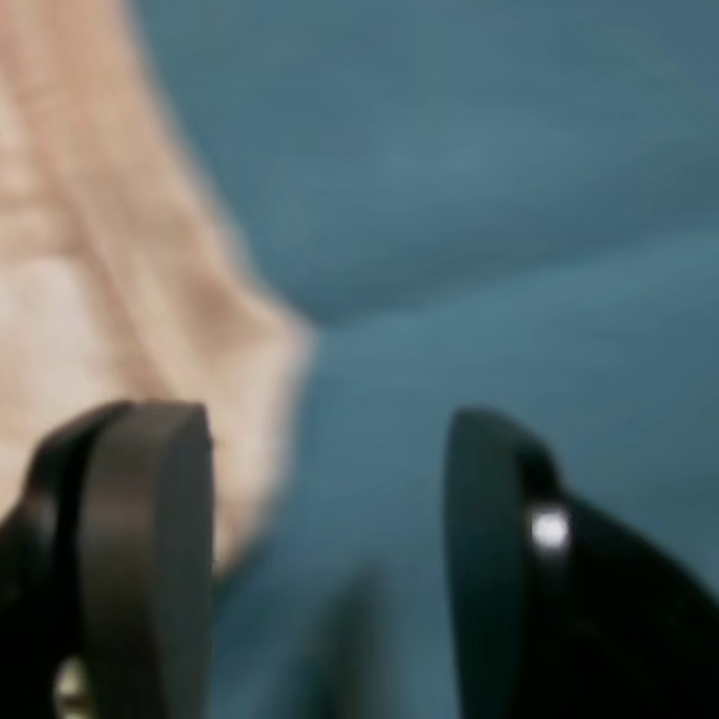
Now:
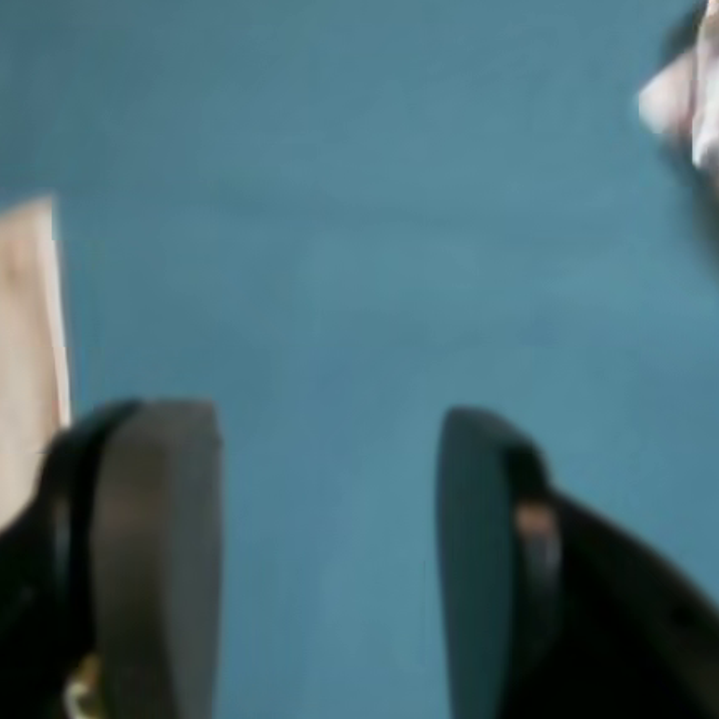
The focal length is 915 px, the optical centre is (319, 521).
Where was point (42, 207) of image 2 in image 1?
out of view
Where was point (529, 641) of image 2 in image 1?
on the gripper
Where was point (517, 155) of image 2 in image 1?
out of view
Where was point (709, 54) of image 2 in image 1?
out of view
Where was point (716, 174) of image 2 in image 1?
out of view
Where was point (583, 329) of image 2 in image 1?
out of view
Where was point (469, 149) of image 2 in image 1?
out of view
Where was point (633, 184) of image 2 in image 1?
out of view
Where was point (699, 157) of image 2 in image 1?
out of view
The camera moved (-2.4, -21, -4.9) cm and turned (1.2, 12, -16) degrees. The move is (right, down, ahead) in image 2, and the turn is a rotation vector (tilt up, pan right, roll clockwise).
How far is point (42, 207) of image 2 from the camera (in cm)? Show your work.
Match in image 1: out of view, so can't triangulate
Depth ≈ 22.2 cm
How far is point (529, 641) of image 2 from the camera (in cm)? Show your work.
Match in image 1: it moves with the camera, so can't triangulate
Depth ≈ 8.3 cm
